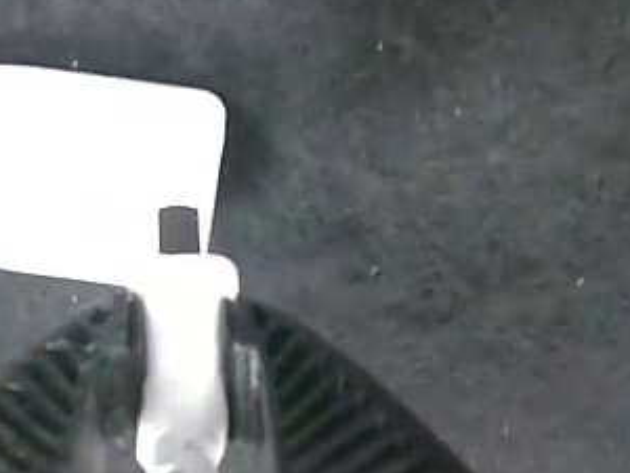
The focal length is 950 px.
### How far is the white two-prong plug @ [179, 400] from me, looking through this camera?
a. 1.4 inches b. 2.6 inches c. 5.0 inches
c

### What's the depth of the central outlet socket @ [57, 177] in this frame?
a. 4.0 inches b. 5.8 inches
b

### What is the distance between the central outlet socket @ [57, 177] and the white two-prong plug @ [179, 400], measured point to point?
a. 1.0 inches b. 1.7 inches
b

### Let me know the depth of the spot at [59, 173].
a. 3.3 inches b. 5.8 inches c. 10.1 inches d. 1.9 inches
b

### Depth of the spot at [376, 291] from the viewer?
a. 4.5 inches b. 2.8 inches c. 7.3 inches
c

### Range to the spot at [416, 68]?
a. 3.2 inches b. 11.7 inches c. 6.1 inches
c

